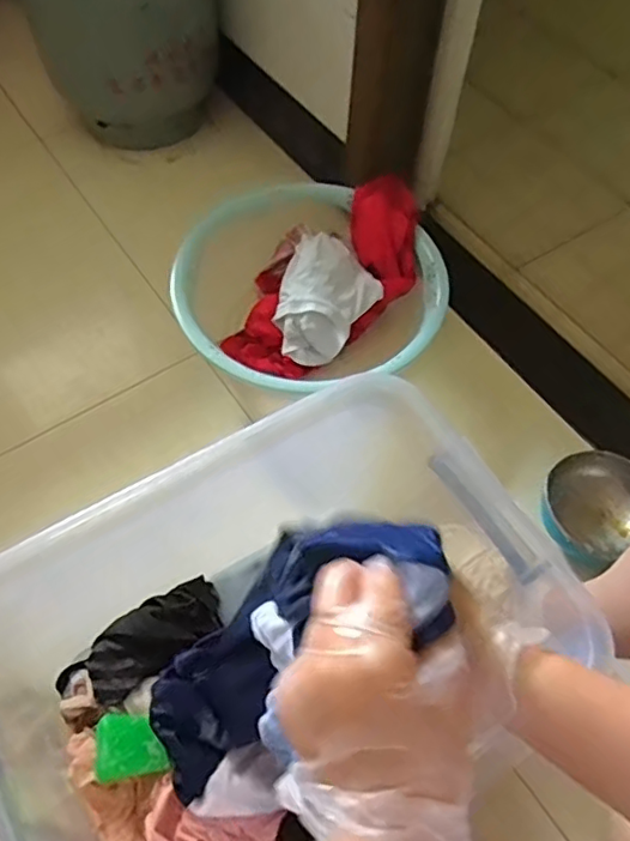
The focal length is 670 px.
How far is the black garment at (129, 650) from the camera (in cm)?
72.5
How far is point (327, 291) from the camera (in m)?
0.955
